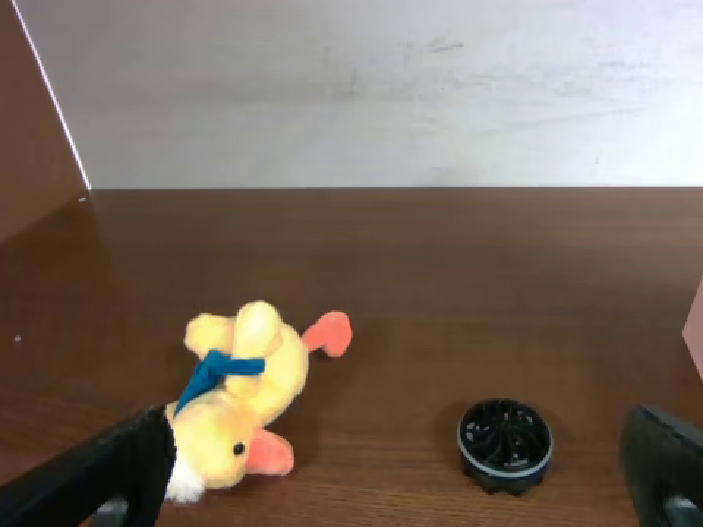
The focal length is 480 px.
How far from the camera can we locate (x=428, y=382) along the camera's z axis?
12.98 inches

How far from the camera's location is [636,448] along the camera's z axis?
0.085m

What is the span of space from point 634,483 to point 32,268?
605 millimetres

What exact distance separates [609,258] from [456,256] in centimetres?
14.7

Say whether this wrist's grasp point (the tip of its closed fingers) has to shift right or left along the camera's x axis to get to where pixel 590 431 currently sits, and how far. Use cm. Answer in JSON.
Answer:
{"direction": "right", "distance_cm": 13.8}

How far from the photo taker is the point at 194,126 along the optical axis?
0.652 m

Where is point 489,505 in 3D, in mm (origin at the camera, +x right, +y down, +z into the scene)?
(75, 131, 248)

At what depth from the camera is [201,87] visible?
24.45 inches

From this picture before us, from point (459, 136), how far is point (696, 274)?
304mm

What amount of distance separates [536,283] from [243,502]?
292 mm

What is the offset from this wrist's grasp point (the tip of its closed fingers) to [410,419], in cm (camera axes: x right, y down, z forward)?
(3.0, 6.7, 21.0)

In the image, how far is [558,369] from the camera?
0.324m

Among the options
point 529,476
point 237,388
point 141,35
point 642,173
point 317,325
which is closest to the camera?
point 529,476

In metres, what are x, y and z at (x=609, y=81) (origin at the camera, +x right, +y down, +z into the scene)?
(0.292, -0.207, 0.508)

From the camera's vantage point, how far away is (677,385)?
0.974ft

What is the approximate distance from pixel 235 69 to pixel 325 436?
474 mm

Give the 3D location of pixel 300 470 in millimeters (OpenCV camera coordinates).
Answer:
(-29, 123, 284)

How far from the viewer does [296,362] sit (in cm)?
30.5

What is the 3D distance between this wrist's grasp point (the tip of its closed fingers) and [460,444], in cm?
18.5

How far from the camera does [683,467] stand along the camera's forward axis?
70 millimetres

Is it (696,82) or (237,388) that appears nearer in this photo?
(237,388)

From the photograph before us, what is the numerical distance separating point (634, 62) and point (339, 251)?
386mm

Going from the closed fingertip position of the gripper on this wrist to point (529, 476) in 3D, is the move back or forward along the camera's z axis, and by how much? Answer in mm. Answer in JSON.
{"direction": "forward", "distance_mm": 146}

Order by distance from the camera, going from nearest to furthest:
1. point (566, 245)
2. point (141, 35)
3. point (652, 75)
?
1. point (566, 245)
2. point (652, 75)
3. point (141, 35)

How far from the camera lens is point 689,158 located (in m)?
0.529

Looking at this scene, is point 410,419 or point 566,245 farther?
point 566,245

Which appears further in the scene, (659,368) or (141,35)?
(141,35)
